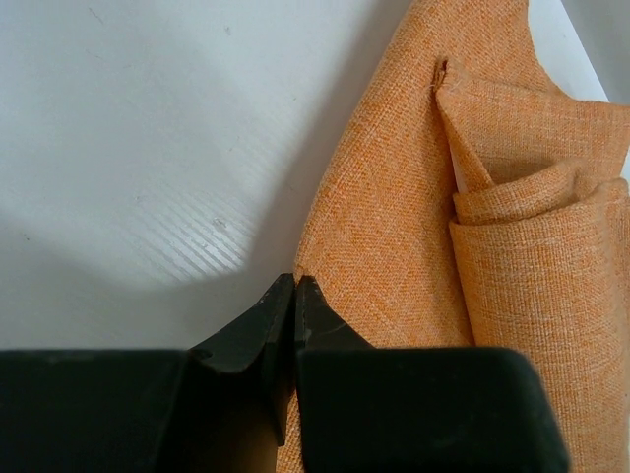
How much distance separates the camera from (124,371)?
0.033m

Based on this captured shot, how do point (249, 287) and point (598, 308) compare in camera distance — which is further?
point (598, 308)

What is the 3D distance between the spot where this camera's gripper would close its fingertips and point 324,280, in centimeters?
1.0

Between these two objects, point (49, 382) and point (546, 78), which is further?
point (546, 78)

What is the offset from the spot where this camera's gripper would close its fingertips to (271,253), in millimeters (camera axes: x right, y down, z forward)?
(-14, -11, 12)

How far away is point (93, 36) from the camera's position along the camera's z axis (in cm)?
12.7

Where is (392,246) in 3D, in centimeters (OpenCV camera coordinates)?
(3.4, 0.2, 17.7)

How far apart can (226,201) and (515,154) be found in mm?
165

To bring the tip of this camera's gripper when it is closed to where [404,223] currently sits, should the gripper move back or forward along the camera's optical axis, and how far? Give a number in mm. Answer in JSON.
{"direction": "forward", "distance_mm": 30}

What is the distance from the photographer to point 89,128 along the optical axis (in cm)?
12.6

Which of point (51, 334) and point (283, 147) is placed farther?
point (283, 147)

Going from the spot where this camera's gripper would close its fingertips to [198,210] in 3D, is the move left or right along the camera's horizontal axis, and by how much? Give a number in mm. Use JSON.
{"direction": "left", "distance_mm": 39}

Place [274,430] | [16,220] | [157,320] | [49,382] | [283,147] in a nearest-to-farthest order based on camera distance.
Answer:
[49,382], [274,430], [16,220], [157,320], [283,147]

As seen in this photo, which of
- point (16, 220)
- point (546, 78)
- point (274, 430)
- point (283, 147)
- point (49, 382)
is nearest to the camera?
point (49, 382)

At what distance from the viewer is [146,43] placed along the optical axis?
0.444ft

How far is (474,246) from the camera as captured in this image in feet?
0.583

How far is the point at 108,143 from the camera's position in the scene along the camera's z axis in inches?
5.10

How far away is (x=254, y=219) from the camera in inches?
6.18

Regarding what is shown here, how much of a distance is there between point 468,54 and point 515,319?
13.1 cm

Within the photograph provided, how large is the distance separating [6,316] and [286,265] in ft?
0.315

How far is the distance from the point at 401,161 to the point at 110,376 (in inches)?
6.21

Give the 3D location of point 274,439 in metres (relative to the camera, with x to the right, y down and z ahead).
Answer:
(-0.010, 0.045, 0.086)

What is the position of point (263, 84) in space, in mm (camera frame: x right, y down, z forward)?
(-23, -65, 159)

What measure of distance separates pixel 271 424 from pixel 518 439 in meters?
0.061

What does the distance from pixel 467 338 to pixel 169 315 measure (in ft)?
0.516

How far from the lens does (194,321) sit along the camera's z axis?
14.5cm

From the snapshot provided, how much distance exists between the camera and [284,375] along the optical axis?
109 mm
